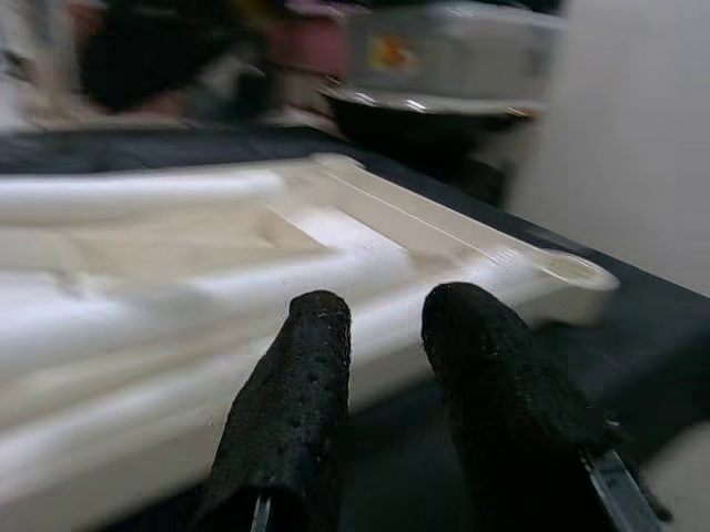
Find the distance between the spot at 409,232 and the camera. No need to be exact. Roughly 35 centimetres.
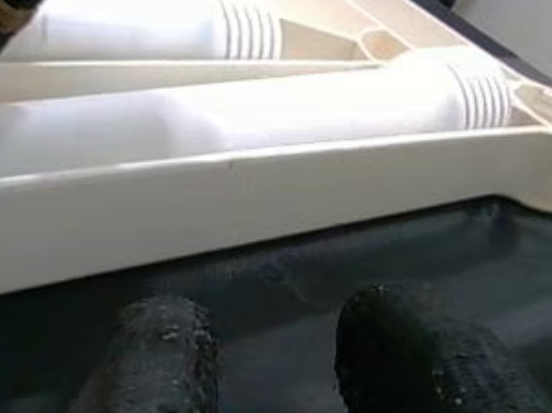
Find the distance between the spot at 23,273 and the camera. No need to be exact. Roughly 17 centimetres.
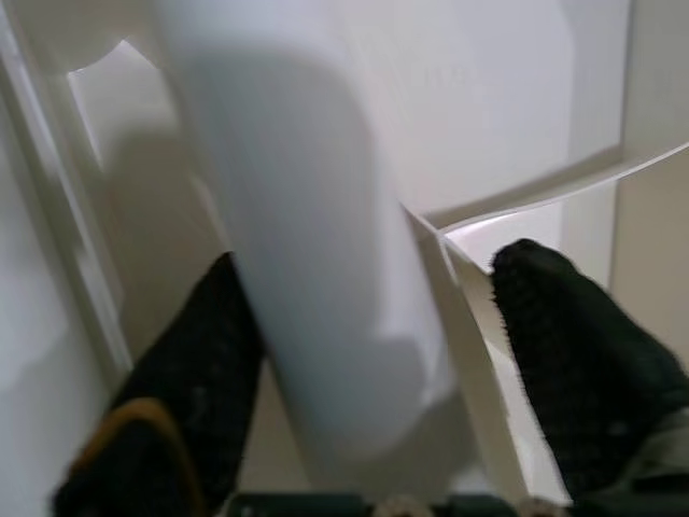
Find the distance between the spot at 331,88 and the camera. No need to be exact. Roughly 7 centimetres.
